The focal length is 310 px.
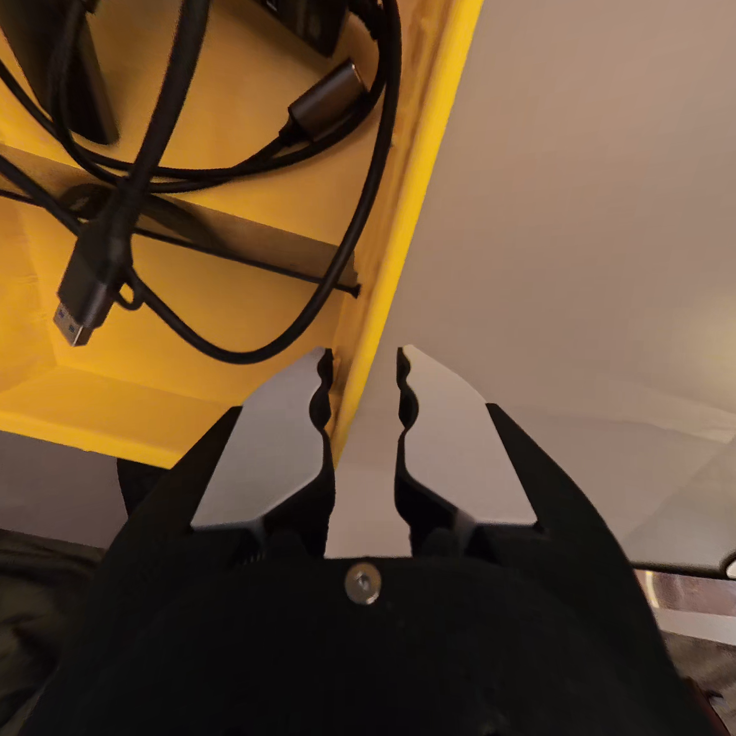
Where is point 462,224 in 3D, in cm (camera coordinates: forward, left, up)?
(16.3, -5.0, 7.5)

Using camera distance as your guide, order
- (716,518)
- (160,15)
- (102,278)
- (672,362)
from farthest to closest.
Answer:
(716,518)
(672,362)
(160,15)
(102,278)

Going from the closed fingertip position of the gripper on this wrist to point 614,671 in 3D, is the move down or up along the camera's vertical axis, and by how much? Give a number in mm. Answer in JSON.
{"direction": "down", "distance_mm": 47}

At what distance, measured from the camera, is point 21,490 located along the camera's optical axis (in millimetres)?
287

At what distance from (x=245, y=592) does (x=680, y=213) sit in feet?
0.772

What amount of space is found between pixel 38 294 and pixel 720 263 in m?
0.391

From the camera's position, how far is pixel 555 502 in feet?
0.219

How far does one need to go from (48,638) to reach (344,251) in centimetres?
51.4

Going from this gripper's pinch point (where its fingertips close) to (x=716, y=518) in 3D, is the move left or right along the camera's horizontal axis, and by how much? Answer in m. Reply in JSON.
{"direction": "right", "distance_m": 0.339}

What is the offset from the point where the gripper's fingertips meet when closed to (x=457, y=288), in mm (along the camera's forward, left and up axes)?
(33, -53, 40)

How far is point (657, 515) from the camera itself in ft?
0.991

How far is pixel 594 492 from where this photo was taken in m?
0.249

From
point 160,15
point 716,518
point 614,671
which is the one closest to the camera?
point 614,671

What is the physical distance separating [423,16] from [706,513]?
443 mm

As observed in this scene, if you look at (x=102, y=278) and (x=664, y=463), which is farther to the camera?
(x=664, y=463)

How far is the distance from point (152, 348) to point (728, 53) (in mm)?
324

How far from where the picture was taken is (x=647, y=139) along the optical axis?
142 mm

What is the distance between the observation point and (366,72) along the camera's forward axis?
0.441 feet

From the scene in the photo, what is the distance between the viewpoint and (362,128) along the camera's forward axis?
0.144 m

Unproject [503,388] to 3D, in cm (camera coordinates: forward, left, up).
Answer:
(20.8, -9.1, -1.4)

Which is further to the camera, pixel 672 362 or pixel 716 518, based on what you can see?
pixel 716 518

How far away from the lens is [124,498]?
10.22 inches

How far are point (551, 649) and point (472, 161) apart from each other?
177mm

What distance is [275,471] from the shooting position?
0.242 feet

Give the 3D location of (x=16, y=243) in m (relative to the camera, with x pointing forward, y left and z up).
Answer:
(0.171, 0.195, 0.069)

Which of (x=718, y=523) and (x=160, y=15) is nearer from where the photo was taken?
(x=160, y=15)

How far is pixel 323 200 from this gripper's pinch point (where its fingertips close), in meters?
0.084
